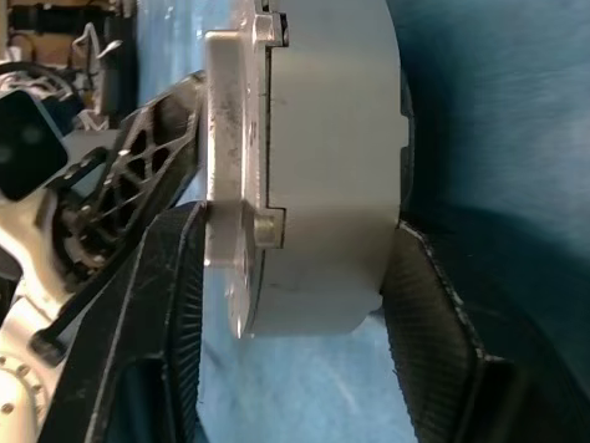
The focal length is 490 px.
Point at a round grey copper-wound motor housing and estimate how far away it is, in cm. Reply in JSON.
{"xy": [308, 135], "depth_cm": 8.1}
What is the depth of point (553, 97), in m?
0.075
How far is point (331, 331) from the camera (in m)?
0.097
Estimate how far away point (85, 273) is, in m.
0.193
